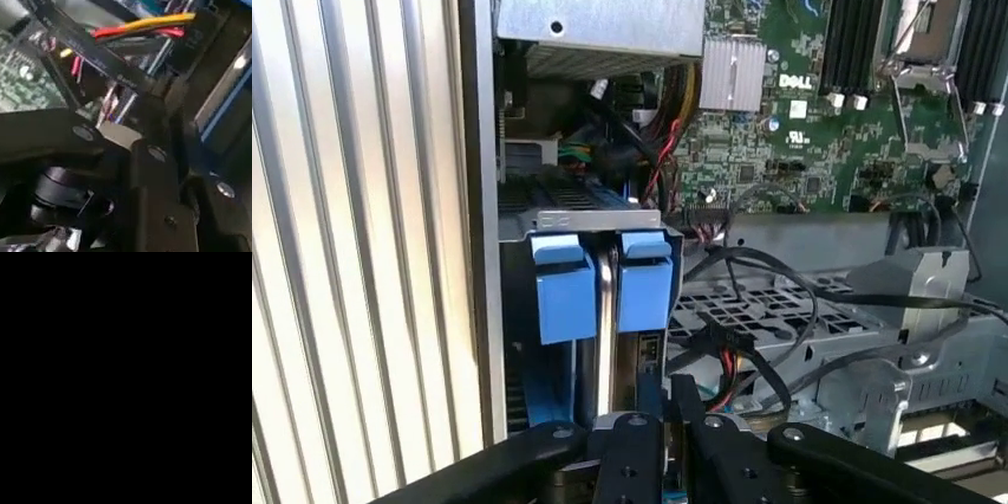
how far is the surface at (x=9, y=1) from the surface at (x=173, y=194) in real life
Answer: The distance of the surface at (x=173, y=194) from the surface at (x=9, y=1) is about 26.9 cm.
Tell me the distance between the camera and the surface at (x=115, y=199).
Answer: The surface at (x=115, y=199) appears at a camera distance of 10.7 cm.
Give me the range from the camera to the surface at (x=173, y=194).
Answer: Along the camera's viewing axis, the surface at (x=173, y=194) is 10.4 cm out.
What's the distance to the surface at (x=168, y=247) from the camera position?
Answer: From the viewpoint of this photo, the surface at (x=168, y=247) is 8.4 cm away.
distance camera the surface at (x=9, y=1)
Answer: In this image, the depth of the surface at (x=9, y=1) is roughly 33.8 cm.
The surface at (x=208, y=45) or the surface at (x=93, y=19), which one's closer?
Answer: Of the surface at (x=93, y=19) and the surface at (x=208, y=45), the camera is closer to the surface at (x=208, y=45).
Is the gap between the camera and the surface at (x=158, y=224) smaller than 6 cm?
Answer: No
